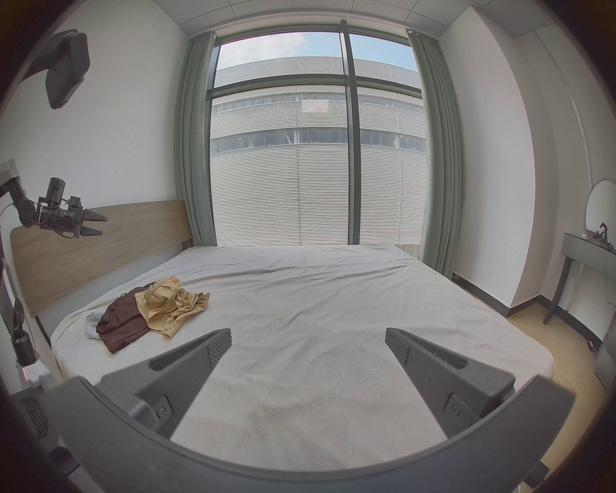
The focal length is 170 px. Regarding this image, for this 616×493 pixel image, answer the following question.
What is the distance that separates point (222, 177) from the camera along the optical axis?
1457mm

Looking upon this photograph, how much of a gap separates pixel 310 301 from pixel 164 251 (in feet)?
4.363

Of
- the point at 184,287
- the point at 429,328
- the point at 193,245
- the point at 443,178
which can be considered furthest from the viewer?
the point at 193,245

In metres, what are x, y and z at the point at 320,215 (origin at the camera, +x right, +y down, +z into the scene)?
(0.117, -0.291, 1.555)

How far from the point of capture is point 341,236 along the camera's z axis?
1600 millimetres

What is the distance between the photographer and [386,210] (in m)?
1.422

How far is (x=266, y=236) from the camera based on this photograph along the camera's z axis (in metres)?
1.593

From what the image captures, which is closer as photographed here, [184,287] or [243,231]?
[184,287]

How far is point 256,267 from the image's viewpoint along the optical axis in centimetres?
98.7

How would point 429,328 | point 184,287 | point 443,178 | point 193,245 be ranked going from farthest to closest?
point 193,245 > point 443,178 > point 184,287 > point 429,328

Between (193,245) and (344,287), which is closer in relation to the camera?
(344,287)

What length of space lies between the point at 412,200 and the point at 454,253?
2.261ft

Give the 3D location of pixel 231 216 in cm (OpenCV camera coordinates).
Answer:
(-75.3, -29.7, 154.1)

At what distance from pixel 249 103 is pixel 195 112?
53.5 cm

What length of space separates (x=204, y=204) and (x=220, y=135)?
71.9 cm

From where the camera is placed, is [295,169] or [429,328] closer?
[429,328]

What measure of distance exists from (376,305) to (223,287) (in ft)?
2.263

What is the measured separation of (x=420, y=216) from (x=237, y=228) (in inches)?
70.63

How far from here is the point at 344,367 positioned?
34.5 cm

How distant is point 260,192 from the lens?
1495mm

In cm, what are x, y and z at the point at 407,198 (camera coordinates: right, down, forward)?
(93.8, -45.0, 138.4)

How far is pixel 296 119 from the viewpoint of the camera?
132.4cm

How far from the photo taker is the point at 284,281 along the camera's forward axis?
81.7 cm
